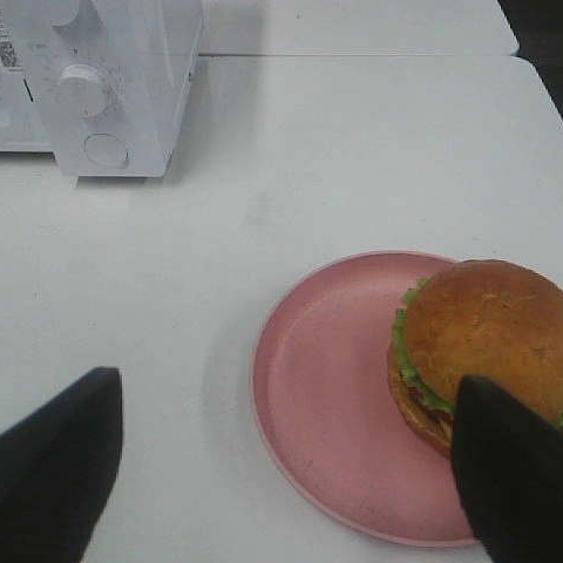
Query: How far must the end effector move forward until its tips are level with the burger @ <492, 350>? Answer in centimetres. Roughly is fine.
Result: 16 cm.
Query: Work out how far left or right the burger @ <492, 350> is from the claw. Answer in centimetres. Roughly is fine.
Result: From here, 11 cm right.
